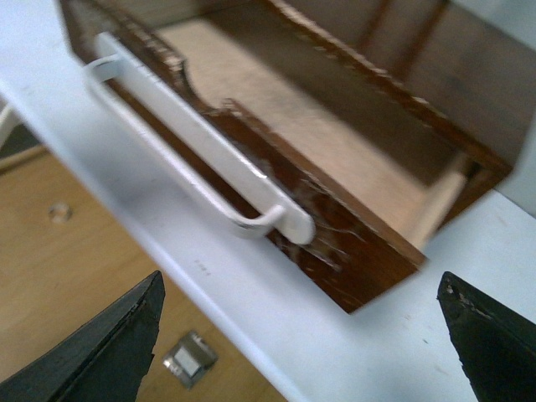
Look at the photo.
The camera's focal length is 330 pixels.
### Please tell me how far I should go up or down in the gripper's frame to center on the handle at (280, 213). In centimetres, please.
Move 3 centimetres down.

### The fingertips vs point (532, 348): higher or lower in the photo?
The fingertips are higher in the photo.

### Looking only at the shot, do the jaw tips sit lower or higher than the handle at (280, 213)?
In the shot, the jaw tips appear lower than the handle at (280, 213).

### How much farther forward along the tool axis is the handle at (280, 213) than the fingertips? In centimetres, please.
Around 9 centimetres forward.

